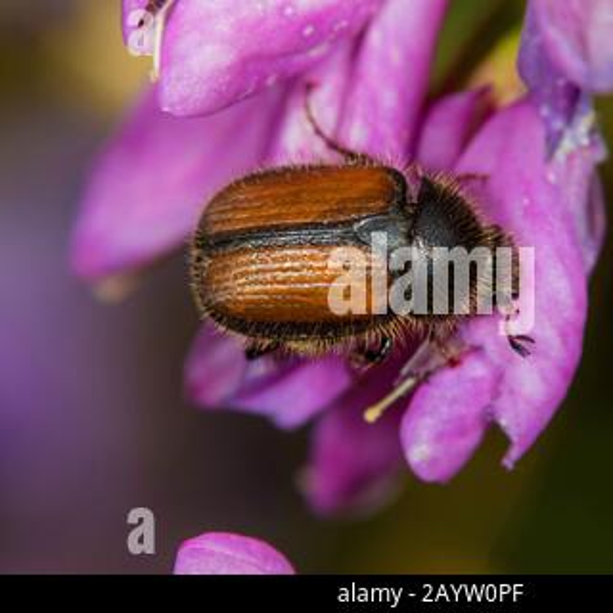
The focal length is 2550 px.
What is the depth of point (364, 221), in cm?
7.2
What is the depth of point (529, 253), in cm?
7.2
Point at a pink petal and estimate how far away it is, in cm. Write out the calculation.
Position in the image: (552, 301)
Edge pixels: (445, 477), (537, 113)
Size in the image = √((537 − 445)² + (477 − 113)²) = 375 px
Physical size ≈ 1.0 cm
Depth = focal length × physical size ÷ size in the image = 2550 × 1.0 ÷ 375 = 6.8 cm
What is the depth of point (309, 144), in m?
0.07
